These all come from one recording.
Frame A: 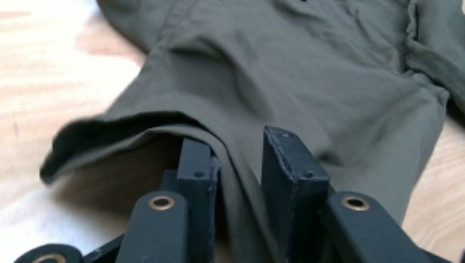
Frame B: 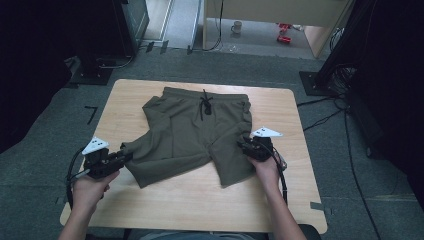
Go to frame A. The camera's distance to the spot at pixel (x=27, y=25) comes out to 23.4 cm.
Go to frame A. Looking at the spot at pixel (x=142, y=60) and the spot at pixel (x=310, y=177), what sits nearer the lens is the spot at pixel (x=310, y=177).
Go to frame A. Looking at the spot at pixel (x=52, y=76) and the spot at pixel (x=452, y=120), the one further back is the spot at pixel (x=452, y=120).
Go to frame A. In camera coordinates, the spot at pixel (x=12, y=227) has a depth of 15.4 cm.
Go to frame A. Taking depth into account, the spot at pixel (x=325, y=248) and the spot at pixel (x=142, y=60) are 21.1 cm apart.
